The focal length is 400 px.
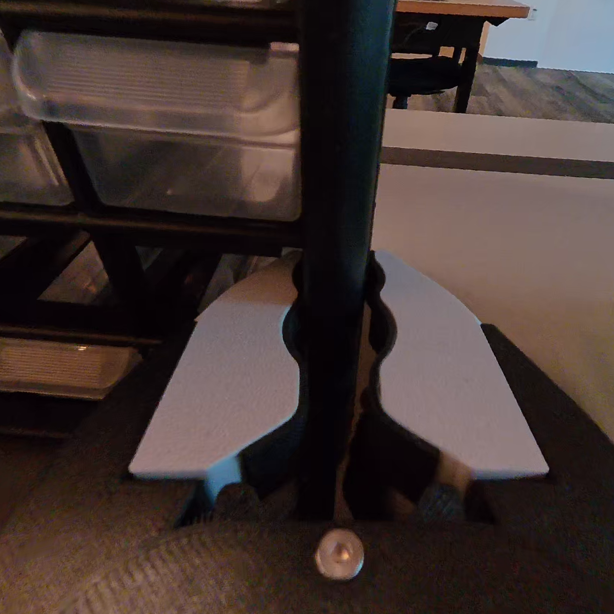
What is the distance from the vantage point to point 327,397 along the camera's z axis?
0.407ft

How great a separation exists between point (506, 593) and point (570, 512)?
0.019 meters

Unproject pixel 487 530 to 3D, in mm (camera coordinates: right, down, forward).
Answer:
(24, 29, 53)

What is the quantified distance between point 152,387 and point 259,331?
0.025m

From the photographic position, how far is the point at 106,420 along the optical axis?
2.99 inches

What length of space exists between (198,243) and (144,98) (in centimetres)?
3.8

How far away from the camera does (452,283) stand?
258mm

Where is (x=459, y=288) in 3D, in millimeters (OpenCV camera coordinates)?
(102, -13, 254)

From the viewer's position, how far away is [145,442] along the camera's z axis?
72 millimetres

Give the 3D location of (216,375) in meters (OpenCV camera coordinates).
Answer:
(-0.018, 0.013, 0.083)

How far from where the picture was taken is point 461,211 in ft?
1.069

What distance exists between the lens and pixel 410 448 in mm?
69

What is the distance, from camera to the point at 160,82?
0.075m

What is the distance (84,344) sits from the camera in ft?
0.459

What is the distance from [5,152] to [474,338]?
0.120 metres

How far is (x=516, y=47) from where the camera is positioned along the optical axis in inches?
144.44
